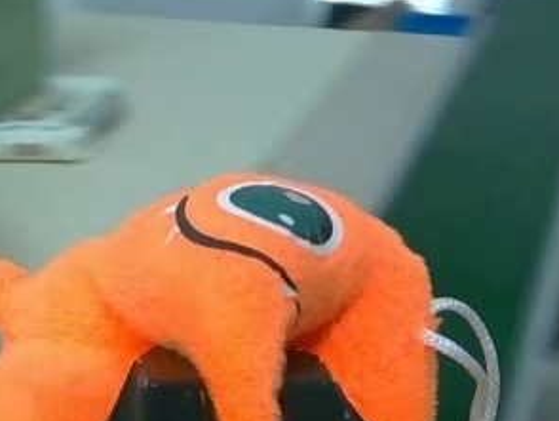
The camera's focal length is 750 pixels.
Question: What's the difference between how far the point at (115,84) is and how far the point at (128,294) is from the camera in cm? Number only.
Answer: 56.7

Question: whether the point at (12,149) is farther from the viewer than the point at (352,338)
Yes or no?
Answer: Yes

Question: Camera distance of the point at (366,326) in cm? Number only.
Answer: 10.1

